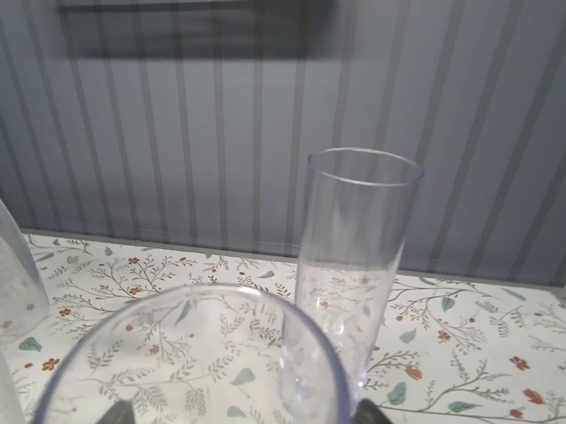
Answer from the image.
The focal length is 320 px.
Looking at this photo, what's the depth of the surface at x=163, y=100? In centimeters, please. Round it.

47cm

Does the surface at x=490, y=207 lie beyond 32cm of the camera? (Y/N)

Y

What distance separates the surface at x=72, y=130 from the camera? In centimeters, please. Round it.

50cm

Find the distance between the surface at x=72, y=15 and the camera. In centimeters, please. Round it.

43cm

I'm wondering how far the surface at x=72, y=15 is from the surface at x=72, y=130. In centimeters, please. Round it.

16cm

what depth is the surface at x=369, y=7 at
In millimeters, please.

409mm

